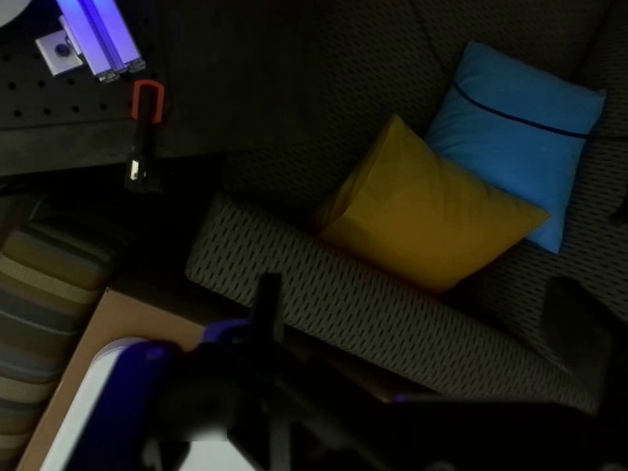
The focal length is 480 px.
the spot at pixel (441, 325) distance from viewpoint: 71 centimeters.
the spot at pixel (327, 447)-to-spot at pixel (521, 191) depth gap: 65 centimeters.
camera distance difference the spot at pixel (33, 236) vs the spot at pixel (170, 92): 10 centimeters.
